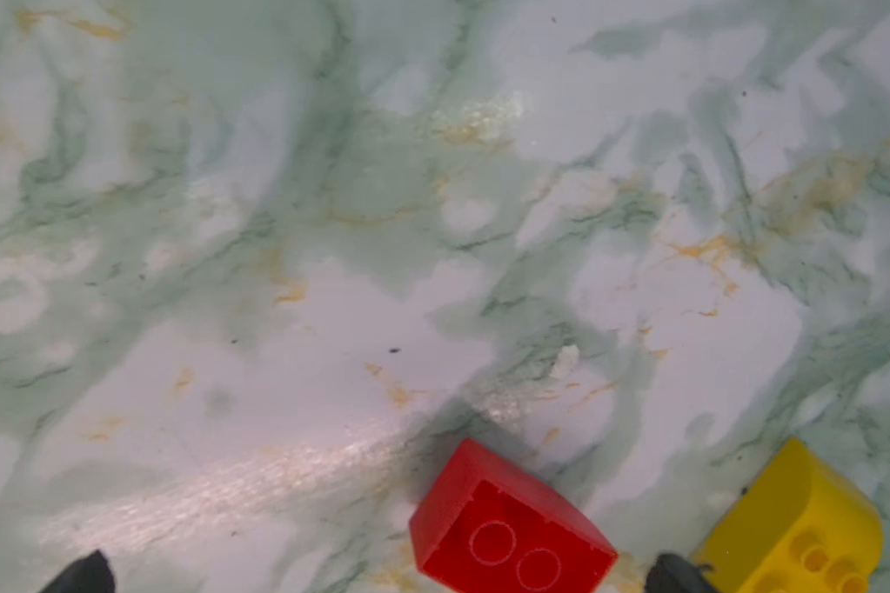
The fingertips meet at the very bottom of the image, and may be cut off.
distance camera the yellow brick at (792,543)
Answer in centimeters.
17.0 centimetres.

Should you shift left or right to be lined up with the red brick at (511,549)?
Right.

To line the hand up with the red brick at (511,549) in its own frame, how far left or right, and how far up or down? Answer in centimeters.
4.0 centimetres right / 4.9 centimetres down.

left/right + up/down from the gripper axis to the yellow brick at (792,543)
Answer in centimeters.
12.4 centimetres right / 5.8 centimetres down.

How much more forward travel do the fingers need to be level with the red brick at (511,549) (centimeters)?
4.5 centimetres.

